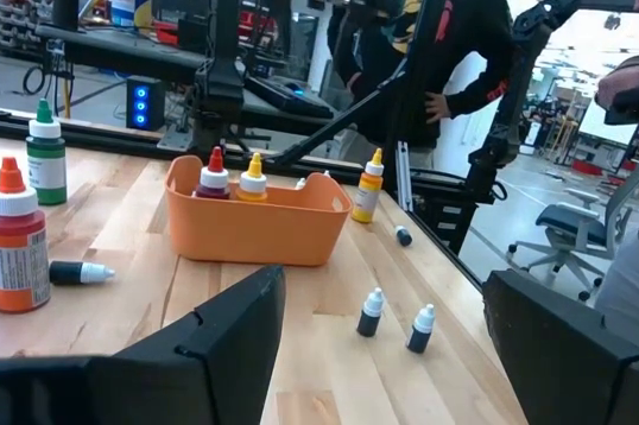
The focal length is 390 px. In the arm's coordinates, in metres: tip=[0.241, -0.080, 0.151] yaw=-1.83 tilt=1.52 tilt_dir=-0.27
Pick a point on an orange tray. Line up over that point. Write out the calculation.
Orange tray: at (283, 230)
Spot straight below the gripper: below the picture
Gap right in the picture ≈ -0.061 m
Gap up in the picture ≈ 0.298 m
Picture right, in the arm's axes = (cos(yaw), sin(yaw)) = (cos(-1.83), sin(-1.83)) = (-0.256, -0.967)
Picture up, in the arm's axes = (-sin(yaw), cos(yaw)) = (0.967, -0.256)
Move = gap right × picture right + gap up × picture up = -0.061 × (-0.256, -0.967) + 0.298 × (0.967, -0.256) = (0.304, -0.017) m
Target = tip + move = (0.241, -0.080) + (0.304, -0.017) = (0.545, -0.097) m
Length of the move = √(0.304² + (-0.017)²) = 0.304 m
Lined up already (within 0.02 m)? 0.304 ≥ 0.02, so no
